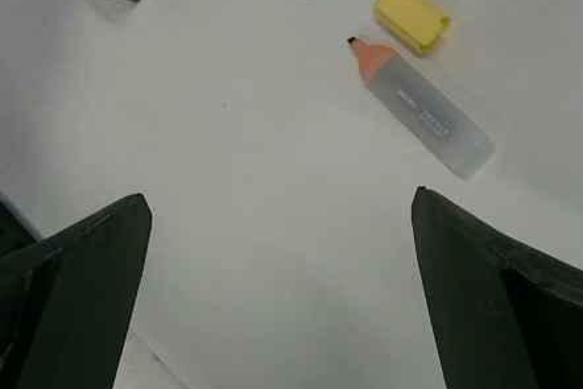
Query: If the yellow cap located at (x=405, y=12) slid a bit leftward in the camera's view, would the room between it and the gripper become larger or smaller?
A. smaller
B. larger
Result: A. smaller
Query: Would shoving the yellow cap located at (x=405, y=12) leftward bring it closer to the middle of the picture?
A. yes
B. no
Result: A. yes
